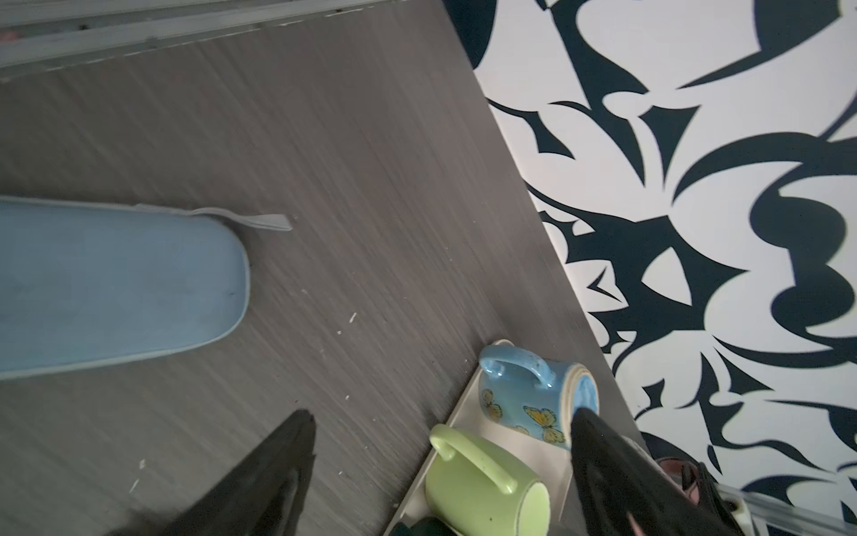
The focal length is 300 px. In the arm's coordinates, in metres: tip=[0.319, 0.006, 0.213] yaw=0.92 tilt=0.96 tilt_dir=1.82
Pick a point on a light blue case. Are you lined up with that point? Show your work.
Light blue case: pixel (116, 288)
Where the gripper would land if it went straight down: (269, 371)
Error right in the picture ≈ -0.090 m
Error up in the picture ≈ 0.050 m
Picture right, in the arm's axes = (cos(yaw), sin(yaw)) = (cos(0.92), sin(0.92)) = (0.606, 0.796)
Picture up, in the arm's axes = (-sin(yaw), cos(yaw)) = (-0.796, 0.606)
Move = error right · picture right + error up · picture up = -0.090 · (0.606, 0.796) + 0.050 · (-0.796, 0.606) = (-0.094, -0.041) m
Target = tip + move = (0.319, 0.006) + (-0.094, -0.041) = (0.225, -0.035) m
Length of the move = √((-0.094)² + (-0.041)²) = 0.103 m
Lined up (within 0.02 m)? 0.103 ≥ 0.02, so no
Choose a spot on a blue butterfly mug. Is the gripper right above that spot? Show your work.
Blue butterfly mug: pixel (533, 399)
Where the gripper would land if it went straight down: (269, 371)
Error right in the picture ≈ 0.244 m
Error up in the picture ≈ -0.038 m
Picture right, in the arm's axes = (cos(yaw), sin(yaw)) = (cos(0.92), sin(0.92)) = (0.606, 0.796)
Picture up, in the arm's axes = (-sin(yaw), cos(yaw)) = (-0.796, 0.606)
Move = error right · picture right + error up · picture up = 0.244 · (0.606, 0.796) + (-0.038) · (-0.796, 0.606) = (0.178, 0.171) m
Target = tip + move = (0.319, 0.006) + (0.178, 0.171) = (0.497, 0.177) m
Length of the move = √(0.178² + 0.171²) = 0.247 m
Lined up (within 0.02 m)? 0.247 ≥ 0.02, so no
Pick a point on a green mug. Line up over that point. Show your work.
Green mug: pixel (483, 487)
Where the gripper would land if it went straight down: (269, 371)
Error right in the picture ≈ 0.169 m
Error up in the picture ≈ -0.101 m
Picture right, in the arm's axes = (cos(yaw), sin(yaw)) = (cos(0.92), sin(0.92)) = (0.606, 0.796)
Picture up, in the arm's axes = (-sin(yaw), cos(yaw)) = (-0.796, 0.606)
Move = error right · picture right + error up · picture up = 0.169 · (0.606, 0.796) + (-0.101) · (-0.796, 0.606) = (0.183, 0.073) m
Target = tip + move = (0.319, 0.006) + (0.183, 0.073) = (0.502, 0.079) m
Length of the move = √(0.183² + 0.073²) = 0.197 m
Already lined up (within 0.02 m)? 0.197 ≥ 0.02, so no
